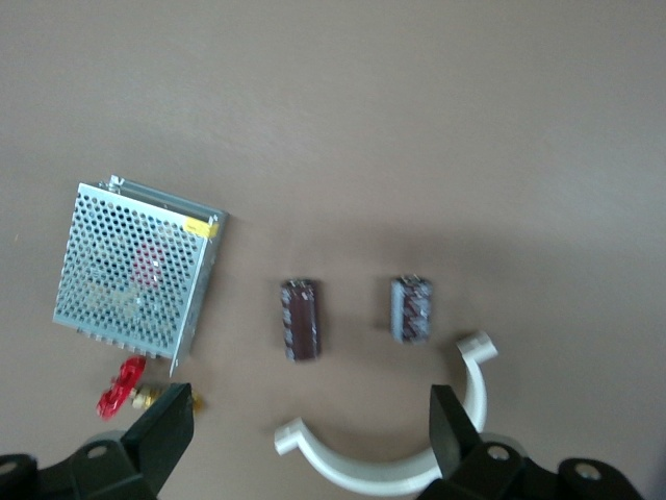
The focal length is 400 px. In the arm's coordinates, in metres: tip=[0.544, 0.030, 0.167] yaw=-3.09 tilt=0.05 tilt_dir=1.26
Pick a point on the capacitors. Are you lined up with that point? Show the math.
Capacitors: at (302, 318)
Where the gripper would land: (328, 300)
Gap right in the picture: about -0.019 m
Gap up in the picture: about -0.009 m
Picture right, in the arm's axes = (cos(yaw), sin(yaw)) = (cos(-3.09), sin(-3.09)) = (-0.999, -0.052)
Picture up, in the arm's axes = (-sin(yaw), cos(yaw)) = (0.052, -0.999)
Move = gap right * picture right + gap up * picture up = -0.019 * (-0.999, -0.052) + (-0.009) * (0.052, -0.999) = (0.019, 0.010) m
Goal = tip + move = (0.544, 0.030) + (0.019, 0.010) = (0.563, 0.040) m
Length of the move = sqrt(0.019^2 + 0.010^2) = 0.021 m
Lined up (within 0.02 m)? 0.021 >= 0.02, so no
